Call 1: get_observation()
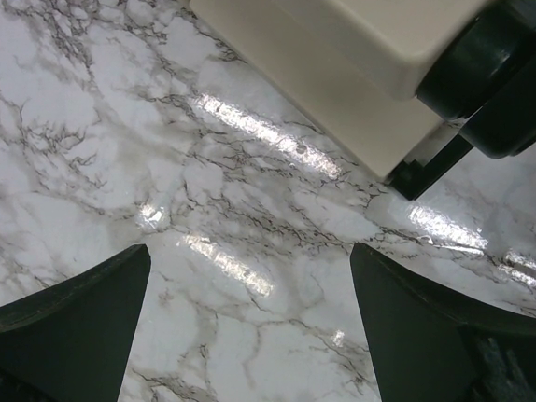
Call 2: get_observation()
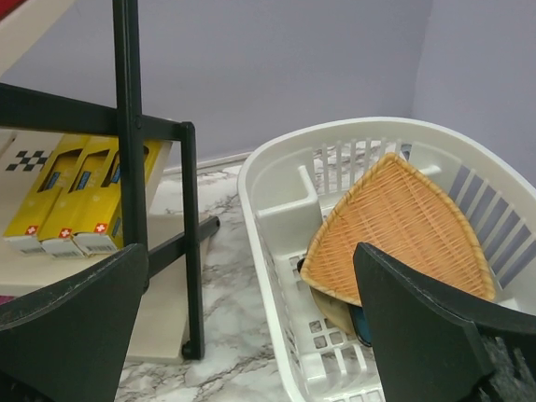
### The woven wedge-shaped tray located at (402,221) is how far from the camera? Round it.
52 cm

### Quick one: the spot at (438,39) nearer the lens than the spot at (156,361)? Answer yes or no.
no

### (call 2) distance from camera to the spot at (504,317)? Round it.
7 cm

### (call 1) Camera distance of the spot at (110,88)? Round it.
37 cm

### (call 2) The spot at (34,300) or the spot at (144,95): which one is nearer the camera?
the spot at (34,300)

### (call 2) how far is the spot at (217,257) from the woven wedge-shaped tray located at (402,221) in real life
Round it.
29 cm

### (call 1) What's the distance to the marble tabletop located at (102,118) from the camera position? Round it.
37 cm

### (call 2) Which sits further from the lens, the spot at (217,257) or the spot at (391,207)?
the spot at (217,257)

